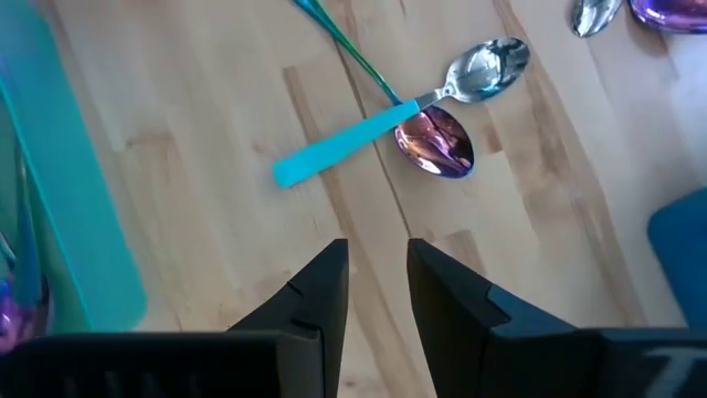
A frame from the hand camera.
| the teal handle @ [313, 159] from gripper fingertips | 15.8 centimeters |
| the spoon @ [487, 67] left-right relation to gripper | right |
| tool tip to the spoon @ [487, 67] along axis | 17.9 centimeters |
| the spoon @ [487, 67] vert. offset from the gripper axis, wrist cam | up 5.2 centimeters |
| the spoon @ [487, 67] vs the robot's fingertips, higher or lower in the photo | higher |
